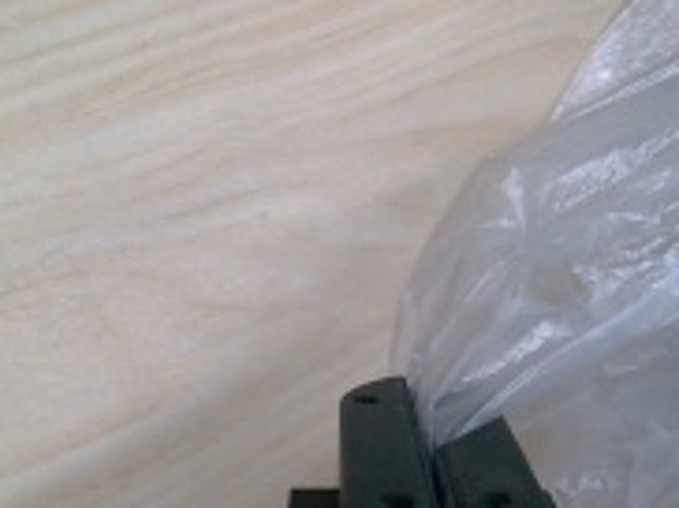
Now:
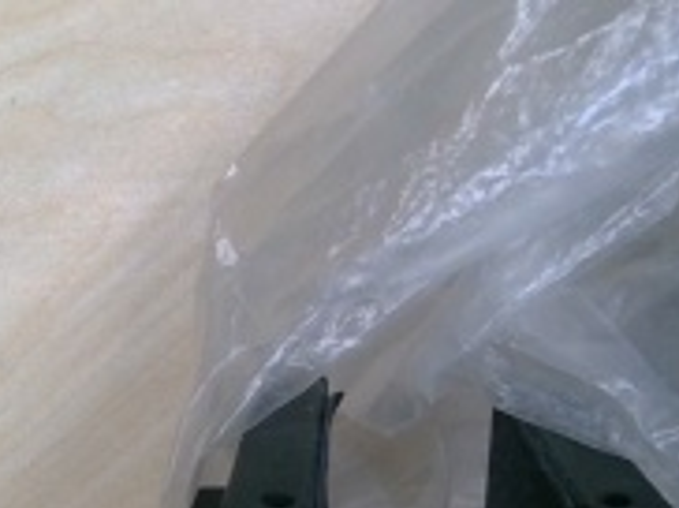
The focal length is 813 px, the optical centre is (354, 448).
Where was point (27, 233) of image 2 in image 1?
[254, 324]
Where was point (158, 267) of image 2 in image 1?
[361, 375]
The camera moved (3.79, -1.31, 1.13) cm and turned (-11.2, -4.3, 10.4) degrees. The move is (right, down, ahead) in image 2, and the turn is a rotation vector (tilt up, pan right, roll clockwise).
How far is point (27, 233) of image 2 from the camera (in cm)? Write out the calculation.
Same point in image 1: (254, 324)
Lens distortion: small
Without the rotation = (254, 324) rotated by (11.2, 4.3, -10.4) degrees = (276, 172)
Disparity in x = 276 - 27 = 249 px
Pixels from centre = 276 - 354 = -78 px
Depth = (focal length * move right - pixels from centre * move ahead) / disparity = (813 * 3.79 - (-78) * 1.13) / 249 = (3081.27 - (-88.14)) / 249 = 3169.41 / 249 = 12.7 cm
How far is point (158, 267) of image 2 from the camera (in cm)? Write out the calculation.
Same point in image 1: (361, 375)
Lens distortion: small
Without the rotation = (361, 375) rotated by (11.2, 4.3, -10.4) degrees = (395, 204)
Disparity in x = 395 - 158 = 237 px
Pixels from centre = 395 - 354 = 41 px
Depth = (focal length * move right - pixels from centre * move ahead) / disparity = (813 * 3.79 - 41 * 1.13) / 237 = (3081.27 - 46.33) / 237 = 3034.94 / 237 = 12.8 cm
